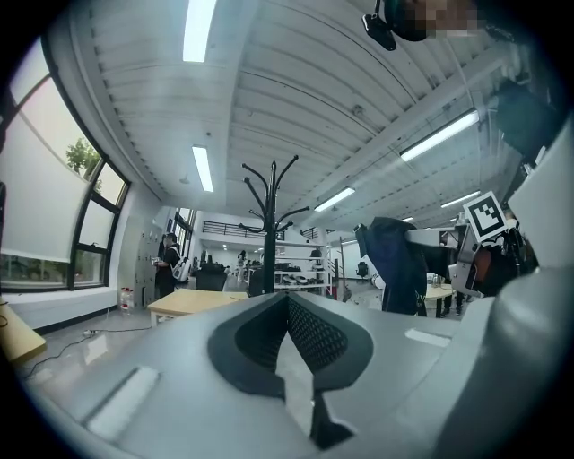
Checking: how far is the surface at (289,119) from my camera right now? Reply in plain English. Seen from the camera, the surface at (289,119) lies at a depth of 1.40 meters.
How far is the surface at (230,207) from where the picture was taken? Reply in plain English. The camera depth at the surface at (230,207) is 3.73 meters.
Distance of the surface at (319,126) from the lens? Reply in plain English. Measured from the camera, the surface at (319,126) is 1.48 meters away.
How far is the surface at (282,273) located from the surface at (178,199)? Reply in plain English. The 3D distance between the surface at (282,273) and the surface at (178,199) comes to 3.62 meters.
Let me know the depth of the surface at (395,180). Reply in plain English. In this image, the depth of the surface at (395,180) is roughly 2.34 meters.
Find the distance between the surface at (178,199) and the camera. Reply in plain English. Measured from the camera, the surface at (178,199) is 3.18 meters away.
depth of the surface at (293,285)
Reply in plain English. The camera is separated from the surface at (293,285) by 3.53 meters.
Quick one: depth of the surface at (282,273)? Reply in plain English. The surface at (282,273) is at a depth of 3.58 meters.
